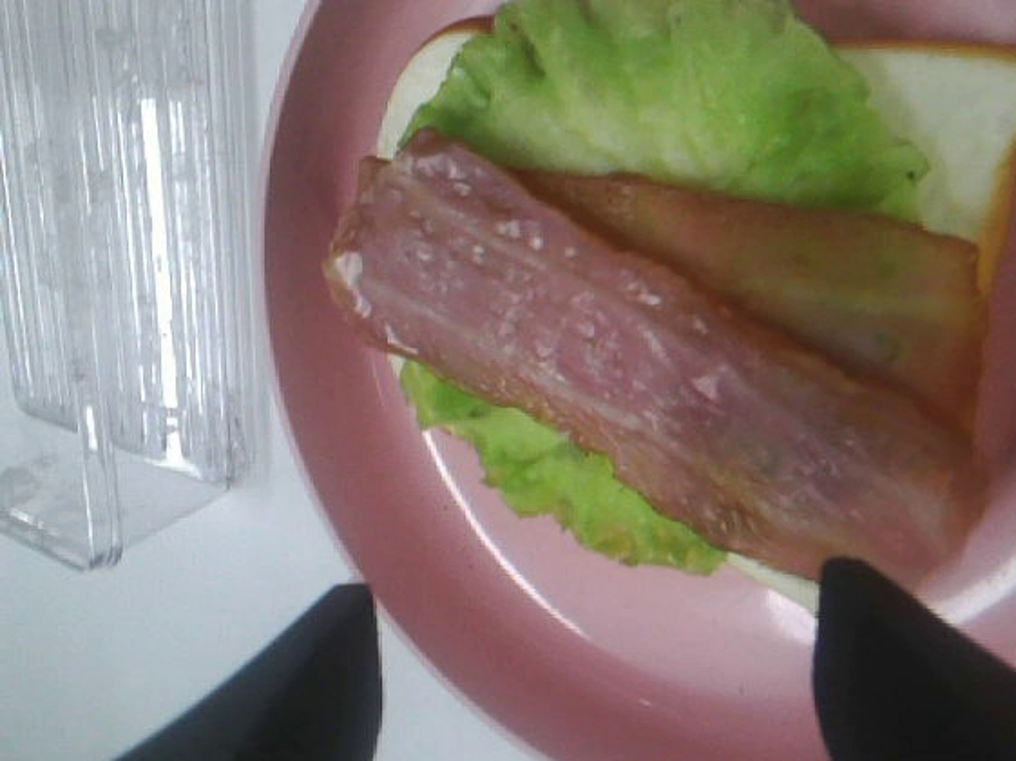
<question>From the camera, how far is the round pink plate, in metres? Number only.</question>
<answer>0.216</answer>
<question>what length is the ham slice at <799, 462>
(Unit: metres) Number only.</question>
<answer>0.134</answer>
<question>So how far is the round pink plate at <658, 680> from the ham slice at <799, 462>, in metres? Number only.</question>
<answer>0.083</answer>
